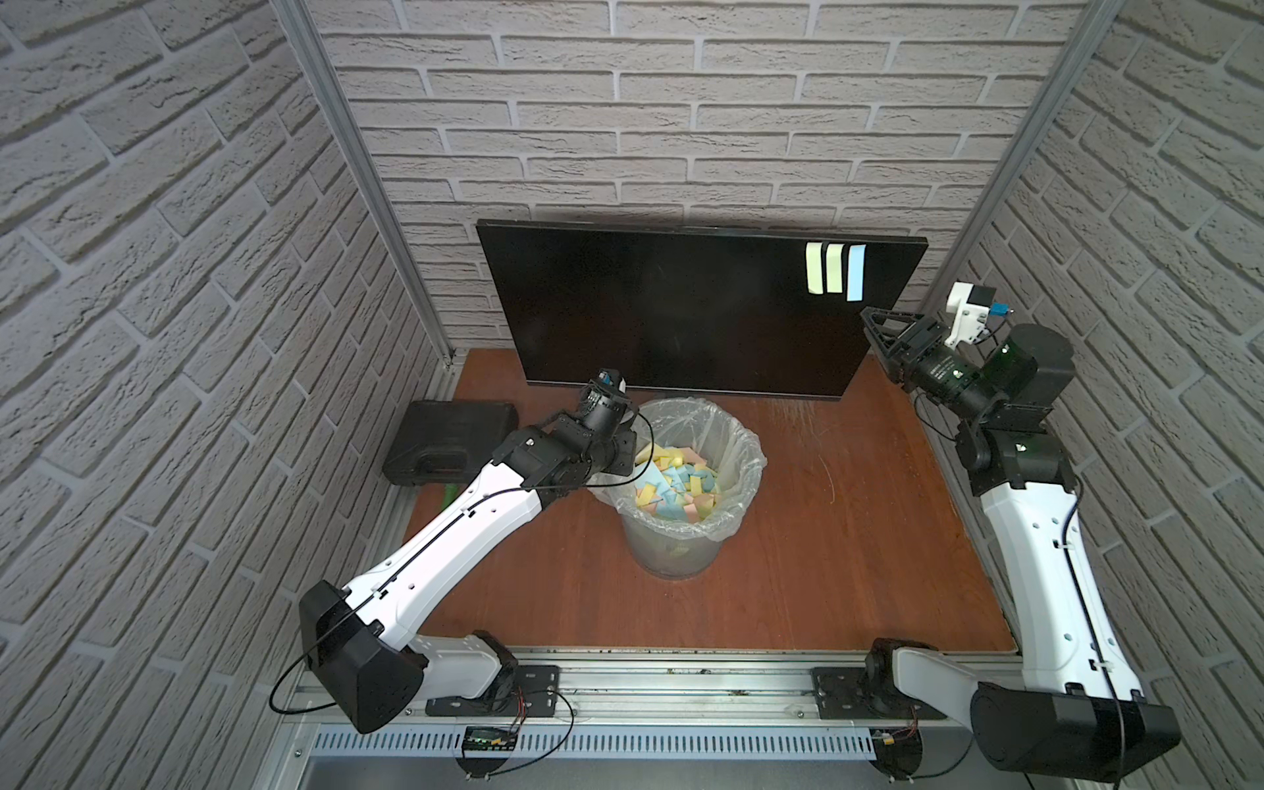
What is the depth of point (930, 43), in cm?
74.9
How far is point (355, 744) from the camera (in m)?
0.711
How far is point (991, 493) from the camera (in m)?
0.482
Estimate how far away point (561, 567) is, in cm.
88.3
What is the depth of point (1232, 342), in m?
0.545
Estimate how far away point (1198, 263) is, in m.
0.580
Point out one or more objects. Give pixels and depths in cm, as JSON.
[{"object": "yellow-green sticky note", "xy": [833, 253], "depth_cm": 65.1}, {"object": "blue sticky note", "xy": [856, 252], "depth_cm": 64.7}, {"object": "clear plastic bin liner", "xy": [694, 475], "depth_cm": 90.1}, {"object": "black plastic tool case", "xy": [430, 447], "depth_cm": 96.0}, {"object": "grey waste bin", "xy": [675, 555], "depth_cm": 77.1}, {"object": "left small circuit board", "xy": [476, 738], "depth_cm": 73.4}]
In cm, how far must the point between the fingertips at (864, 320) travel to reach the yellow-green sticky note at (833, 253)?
10.0
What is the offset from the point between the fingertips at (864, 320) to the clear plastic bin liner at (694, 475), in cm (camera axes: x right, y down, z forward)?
-20.6, 25.1, 25.4
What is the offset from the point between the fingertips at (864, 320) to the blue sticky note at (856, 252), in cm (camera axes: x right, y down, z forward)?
-1.1, -9.2, 0.0
